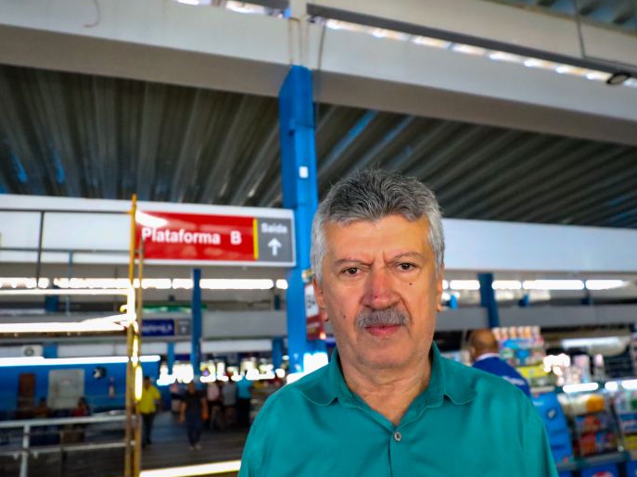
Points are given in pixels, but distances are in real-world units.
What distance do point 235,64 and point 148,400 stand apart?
8.03 metres

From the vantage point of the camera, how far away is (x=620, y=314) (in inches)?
600

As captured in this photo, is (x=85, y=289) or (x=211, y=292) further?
(x=211, y=292)

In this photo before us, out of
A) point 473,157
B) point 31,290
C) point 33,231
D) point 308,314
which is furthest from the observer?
point 473,157

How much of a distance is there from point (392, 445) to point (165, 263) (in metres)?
4.12

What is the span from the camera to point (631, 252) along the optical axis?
7128 millimetres

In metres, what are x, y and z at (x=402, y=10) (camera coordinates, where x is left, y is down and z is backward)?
(-0.85, -2.31, -5.31)

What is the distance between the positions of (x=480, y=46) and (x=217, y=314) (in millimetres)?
9554

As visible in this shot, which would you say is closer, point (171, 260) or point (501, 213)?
point (171, 260)

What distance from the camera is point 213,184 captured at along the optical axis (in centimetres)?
959

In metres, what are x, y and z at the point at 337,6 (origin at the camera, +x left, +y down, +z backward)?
(-0.19, -2.27, -5.14)

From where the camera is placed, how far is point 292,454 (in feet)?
3.59

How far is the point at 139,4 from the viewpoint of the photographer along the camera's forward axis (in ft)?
15.5

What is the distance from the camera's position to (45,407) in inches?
455

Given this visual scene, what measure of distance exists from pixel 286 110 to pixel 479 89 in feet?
7.01

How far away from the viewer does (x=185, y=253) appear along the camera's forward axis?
4.93 metres

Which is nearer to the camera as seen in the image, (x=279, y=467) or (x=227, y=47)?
(x=279, y=467)

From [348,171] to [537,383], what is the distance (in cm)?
498

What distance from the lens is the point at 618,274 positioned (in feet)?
27.0

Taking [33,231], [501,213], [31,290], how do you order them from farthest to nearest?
[501,213], [33,231], [31,290]

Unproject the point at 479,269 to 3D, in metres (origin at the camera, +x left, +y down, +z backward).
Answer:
(-2.09, 0.41, -6.79)

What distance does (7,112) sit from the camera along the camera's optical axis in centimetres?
688

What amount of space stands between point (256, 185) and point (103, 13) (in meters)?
5.21
